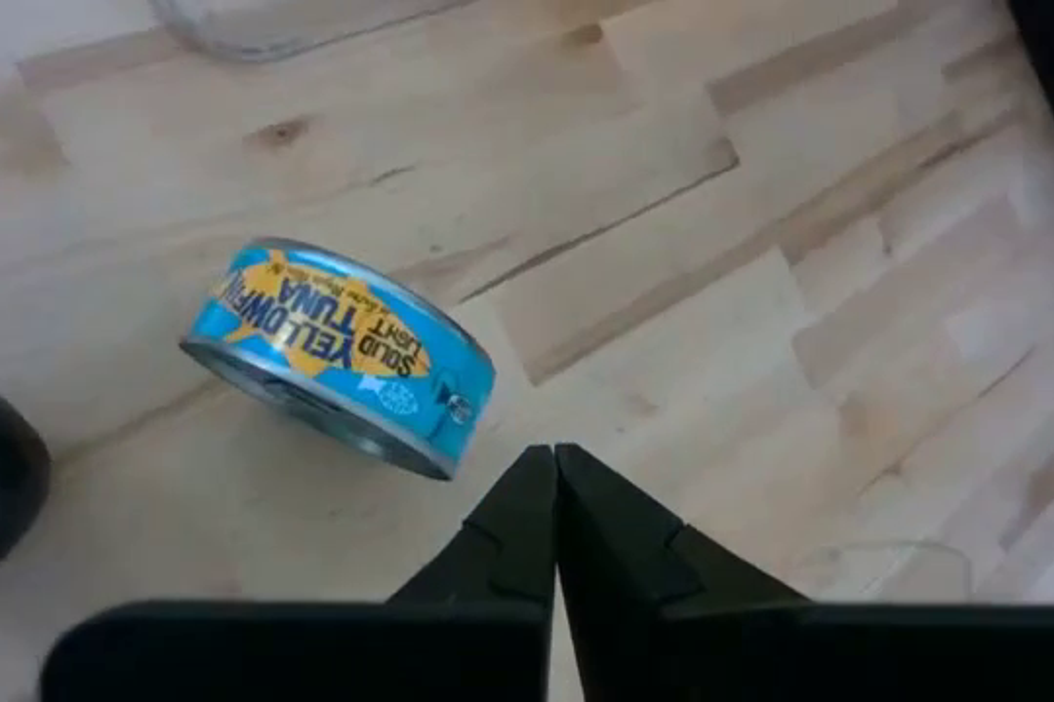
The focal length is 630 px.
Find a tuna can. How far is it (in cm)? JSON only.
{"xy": [342, 383], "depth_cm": 14.6}
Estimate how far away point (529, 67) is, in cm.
27.2
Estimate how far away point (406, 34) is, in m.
0.252
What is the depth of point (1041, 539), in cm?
37.1
